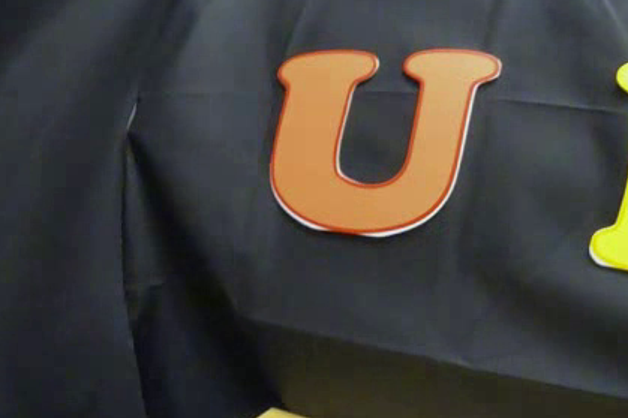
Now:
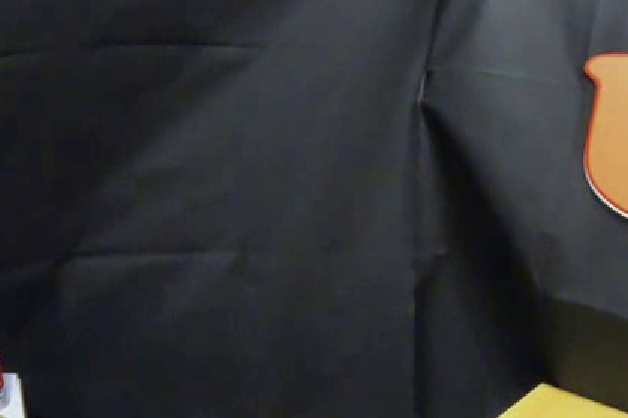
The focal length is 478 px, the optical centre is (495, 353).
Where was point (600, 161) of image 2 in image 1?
[284, 169]
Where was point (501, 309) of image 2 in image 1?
[214, 335]
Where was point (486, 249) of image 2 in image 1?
[192, 274]
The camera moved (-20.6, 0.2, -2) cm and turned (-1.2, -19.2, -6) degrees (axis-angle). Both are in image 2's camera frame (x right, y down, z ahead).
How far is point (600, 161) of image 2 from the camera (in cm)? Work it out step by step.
Same point in image 1: (284, 169)
Lens distortion: too large to triangulate
Depth ≈ 63.4 cm
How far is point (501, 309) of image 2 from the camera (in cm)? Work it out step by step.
Same point in image 1: (214, 335)
Lens distortion: too large to triangulate
Depth ≈ 80.1 cm
